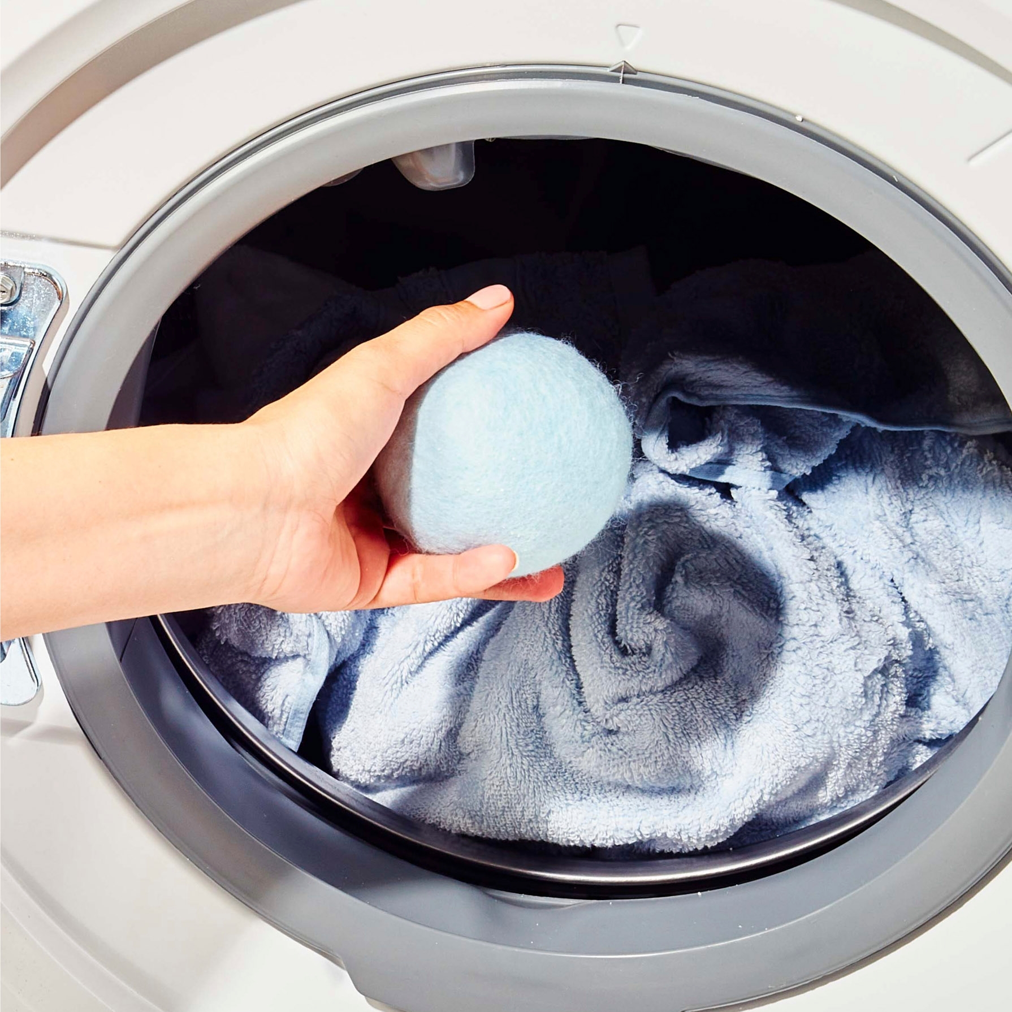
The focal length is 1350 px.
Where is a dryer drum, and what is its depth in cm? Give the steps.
Location: (548, 266)
Endpoints: (457, 873), (554, 139)
Size in pixels = sqrt((554 - 457)^2 + (873 - 139)^2) = 740 px
Physical size ≈ 27.7 cm
Depth = focal length * physical size / size in pixels = 1350 * 27.7 / 740 = 50.5 cm
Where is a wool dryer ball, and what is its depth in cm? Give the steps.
Location: (509, 453)
Endpoints: (384, 502), (625, 411)
Size in pixels = sqrt((625 - 384)^2 + (502 - 411)^2) = 258 px
Physical size ≈ 7.4 cm
Depth = focal length * physical size / size in pixels = 1350 * 7.4 / 258 = 38.7 cm
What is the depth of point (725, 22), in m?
0.324
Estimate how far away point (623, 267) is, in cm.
51.9
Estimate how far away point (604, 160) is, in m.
0.495
